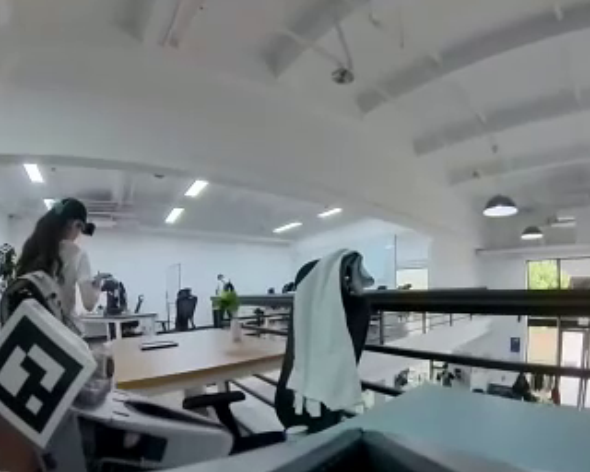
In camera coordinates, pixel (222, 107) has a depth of 3.05 m.
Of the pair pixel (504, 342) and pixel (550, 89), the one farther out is pixel (504, 342).
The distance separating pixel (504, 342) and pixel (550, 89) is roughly 4.97 m.
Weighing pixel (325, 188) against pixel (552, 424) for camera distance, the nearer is pixel (552, 424).
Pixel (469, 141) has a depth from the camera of 4.09 m.
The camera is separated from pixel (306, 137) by 3.62 m.
